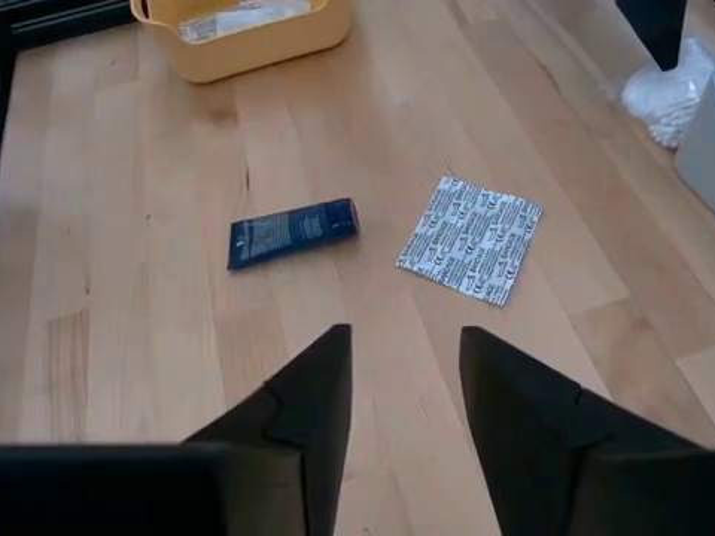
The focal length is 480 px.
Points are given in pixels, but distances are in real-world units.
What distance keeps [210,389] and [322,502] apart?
0.895ft

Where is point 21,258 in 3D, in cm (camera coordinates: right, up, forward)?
(-27.8, 0.8, 40.3)

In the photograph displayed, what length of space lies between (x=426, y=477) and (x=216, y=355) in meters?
0.161

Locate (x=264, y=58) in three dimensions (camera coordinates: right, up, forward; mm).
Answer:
(-91, 204, 472)

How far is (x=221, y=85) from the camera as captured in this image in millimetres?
481

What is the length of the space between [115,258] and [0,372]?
0.368ft

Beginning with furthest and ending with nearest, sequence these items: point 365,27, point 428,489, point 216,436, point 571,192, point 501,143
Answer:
point 365,27, point 501,143, point 571,192, point 428,489, point 216,436

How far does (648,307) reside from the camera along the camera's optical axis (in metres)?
0.317

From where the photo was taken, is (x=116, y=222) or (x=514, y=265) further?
(x=116, y=222)

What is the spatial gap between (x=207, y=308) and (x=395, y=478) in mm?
178

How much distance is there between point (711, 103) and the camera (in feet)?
1.026

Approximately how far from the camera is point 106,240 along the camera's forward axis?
0.401 metres

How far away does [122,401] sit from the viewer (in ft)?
1.079

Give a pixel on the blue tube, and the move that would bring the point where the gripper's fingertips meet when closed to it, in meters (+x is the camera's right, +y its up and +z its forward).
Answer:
[292,233], offset (-0.060, 0.044, 0.251)

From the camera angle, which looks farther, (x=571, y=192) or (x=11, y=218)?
(x=11, y=218)

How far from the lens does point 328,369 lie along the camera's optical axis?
0.262ft

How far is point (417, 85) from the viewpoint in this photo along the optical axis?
1.473 feet

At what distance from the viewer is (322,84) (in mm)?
465
